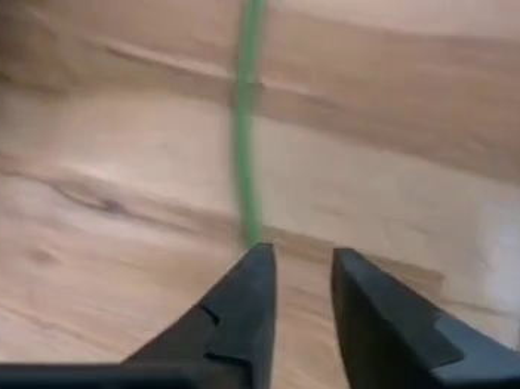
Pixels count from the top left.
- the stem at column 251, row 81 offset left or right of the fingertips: left 15mm
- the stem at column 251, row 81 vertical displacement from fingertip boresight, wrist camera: up 35mm
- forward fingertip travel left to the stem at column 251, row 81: 57mm
